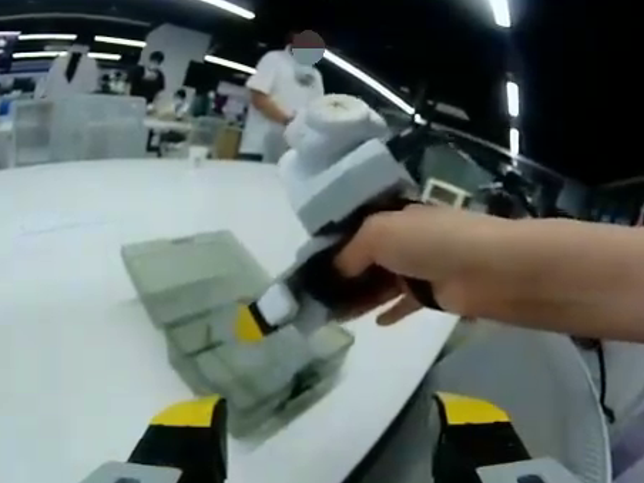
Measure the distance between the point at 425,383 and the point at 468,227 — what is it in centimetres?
29.6

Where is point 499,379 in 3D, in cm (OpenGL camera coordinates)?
(18.1, -13.6, -24.6)

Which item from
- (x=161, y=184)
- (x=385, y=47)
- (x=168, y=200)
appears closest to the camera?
(x=168, y=200)

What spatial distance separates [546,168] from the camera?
427.8 cm

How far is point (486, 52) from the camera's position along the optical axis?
2.93 meters

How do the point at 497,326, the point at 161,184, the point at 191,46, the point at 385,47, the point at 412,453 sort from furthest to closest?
1. the point at 191,46
2. the point at 385,47
3. the point at 161,184
4. the point at 497,326
5. the point at 412,453

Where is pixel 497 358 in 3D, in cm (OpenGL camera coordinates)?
(19.4, -12.4, -27.4)

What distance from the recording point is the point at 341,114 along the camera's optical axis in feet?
0.53

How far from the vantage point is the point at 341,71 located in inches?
186.37

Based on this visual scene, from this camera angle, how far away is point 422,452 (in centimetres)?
23.9

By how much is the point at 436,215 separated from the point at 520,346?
0.715ft

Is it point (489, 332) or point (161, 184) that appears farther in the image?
point (161, 184)

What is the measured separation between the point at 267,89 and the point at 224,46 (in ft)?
14.57

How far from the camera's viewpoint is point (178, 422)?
7.7cm

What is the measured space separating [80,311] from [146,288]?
10.6cm

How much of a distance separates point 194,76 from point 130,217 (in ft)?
11.77

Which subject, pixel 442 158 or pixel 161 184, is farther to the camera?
pixel 442 158

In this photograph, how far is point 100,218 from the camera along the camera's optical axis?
1.586 ft

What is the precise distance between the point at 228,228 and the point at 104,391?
0.45 metres

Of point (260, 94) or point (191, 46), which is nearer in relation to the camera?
point (260, 94)

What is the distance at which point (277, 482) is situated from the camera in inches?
6.90

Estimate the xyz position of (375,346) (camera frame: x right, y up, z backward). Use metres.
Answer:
(0.071, -0.139, -0.381)

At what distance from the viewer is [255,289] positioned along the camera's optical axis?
0.35 m
